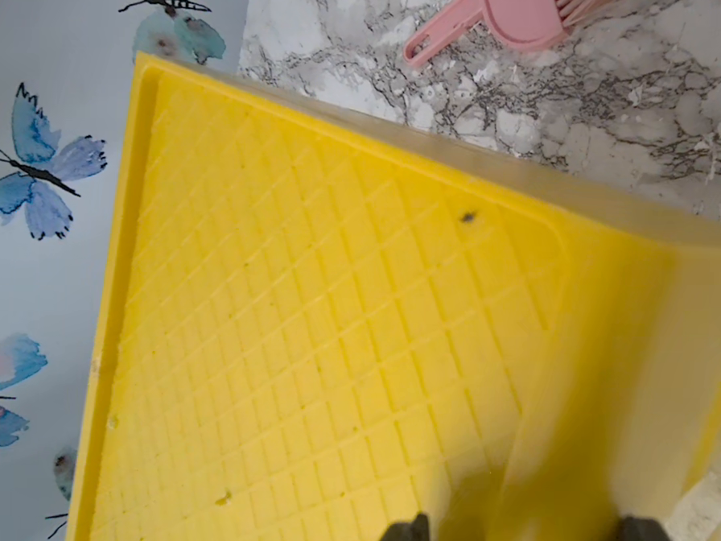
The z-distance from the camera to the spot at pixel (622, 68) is 28.5 centimeters.
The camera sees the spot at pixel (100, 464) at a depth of 23.0 centimeters.
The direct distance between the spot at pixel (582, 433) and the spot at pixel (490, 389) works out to 1.8 centimeters.
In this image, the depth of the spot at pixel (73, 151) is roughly 64.1 centimeters.
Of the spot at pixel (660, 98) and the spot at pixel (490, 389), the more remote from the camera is the spot at pixel (660, 98).
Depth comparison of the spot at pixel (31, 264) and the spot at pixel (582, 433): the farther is the spot at pixel (31, 264).
